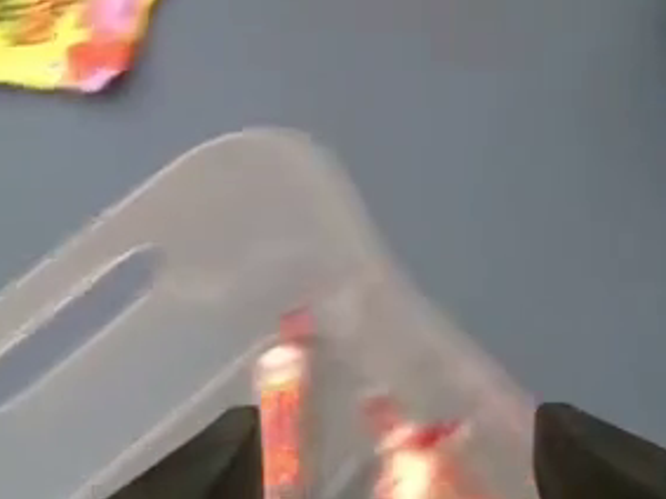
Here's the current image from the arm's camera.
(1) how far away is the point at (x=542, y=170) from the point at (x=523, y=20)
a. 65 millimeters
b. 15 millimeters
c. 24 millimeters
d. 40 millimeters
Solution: a
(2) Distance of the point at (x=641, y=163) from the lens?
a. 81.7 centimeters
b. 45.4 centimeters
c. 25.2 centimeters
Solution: c
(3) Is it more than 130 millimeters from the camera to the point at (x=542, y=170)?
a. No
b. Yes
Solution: b
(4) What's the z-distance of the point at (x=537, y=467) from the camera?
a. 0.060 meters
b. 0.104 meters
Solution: b
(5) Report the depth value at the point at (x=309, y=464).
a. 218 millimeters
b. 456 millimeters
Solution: a
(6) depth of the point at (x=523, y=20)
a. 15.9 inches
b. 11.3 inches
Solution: b
